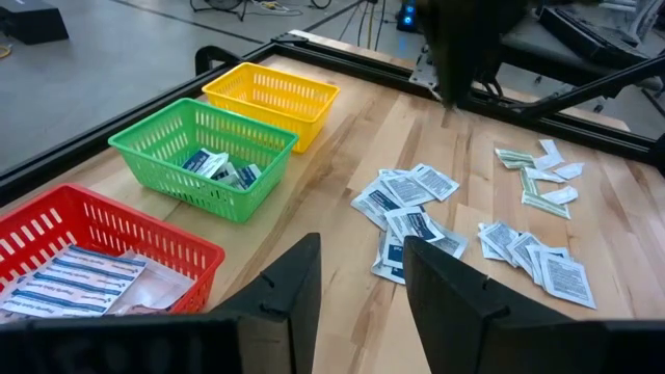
Advance the TCP 3 inches along its approach direction: would it remain short of the red basket @ (70, 216)? True or false?
Answer:
True.
From the jaws, how far left or right is the red basket @ (70, 216)?
Answer:
8.9 inches left to line up with the red basket @ (70, 216).
does the green basket @ (190, 126) fall within 9 inches of gripper tips
True or false?
Answer:
False.
